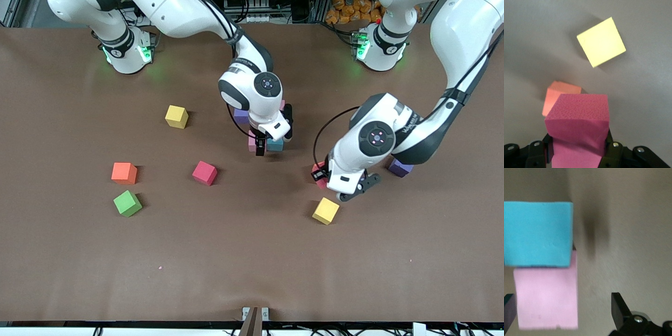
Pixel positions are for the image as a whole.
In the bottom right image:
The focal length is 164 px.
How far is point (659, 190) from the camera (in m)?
0.194
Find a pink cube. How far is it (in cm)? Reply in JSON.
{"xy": [546, 296], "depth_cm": 15.8}
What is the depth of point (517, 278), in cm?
15.6
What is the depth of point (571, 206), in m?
0.148
